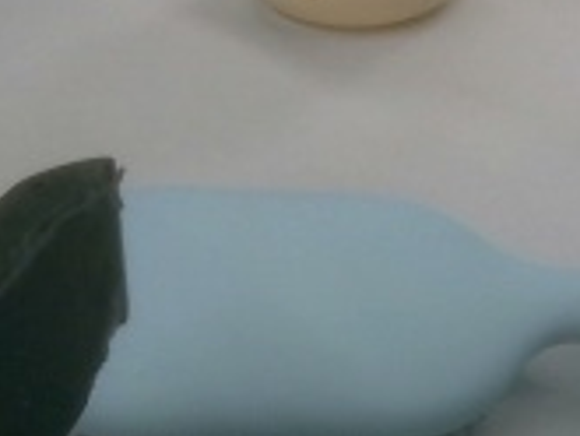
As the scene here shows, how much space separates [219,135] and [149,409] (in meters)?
0.14

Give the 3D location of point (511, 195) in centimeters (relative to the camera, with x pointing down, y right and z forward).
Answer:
(-0.8, 7.4, 24.9)

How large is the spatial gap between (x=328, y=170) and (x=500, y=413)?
0.11 meters

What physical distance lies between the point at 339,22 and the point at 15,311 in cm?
28.2

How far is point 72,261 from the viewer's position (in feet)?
0.27

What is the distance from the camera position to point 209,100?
0.985 feet

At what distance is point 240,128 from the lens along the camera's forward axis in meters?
0.28

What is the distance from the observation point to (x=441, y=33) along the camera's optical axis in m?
0.33

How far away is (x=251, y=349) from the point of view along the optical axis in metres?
0.16

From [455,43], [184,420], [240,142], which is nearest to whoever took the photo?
[184,420]

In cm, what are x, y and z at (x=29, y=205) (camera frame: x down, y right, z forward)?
(-0.1, -2.8, 8.4)

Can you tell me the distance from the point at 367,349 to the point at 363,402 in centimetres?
1.1

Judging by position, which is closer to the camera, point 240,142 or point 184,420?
point 184,420

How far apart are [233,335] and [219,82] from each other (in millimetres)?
164

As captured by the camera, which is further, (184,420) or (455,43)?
(455,43)

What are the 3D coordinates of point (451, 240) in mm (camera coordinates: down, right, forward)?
(5, 40, 185)

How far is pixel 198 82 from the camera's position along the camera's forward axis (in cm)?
31.1

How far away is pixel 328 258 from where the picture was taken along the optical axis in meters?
0.18

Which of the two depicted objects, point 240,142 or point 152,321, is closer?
point 152,321

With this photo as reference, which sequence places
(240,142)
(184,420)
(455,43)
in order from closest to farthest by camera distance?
1. (184,420)
2. (240,142)
3. (455,43)

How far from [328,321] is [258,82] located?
16.0 centimetres

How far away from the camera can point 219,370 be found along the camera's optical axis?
0.16 meters

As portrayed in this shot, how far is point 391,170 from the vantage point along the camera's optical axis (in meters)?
0.26
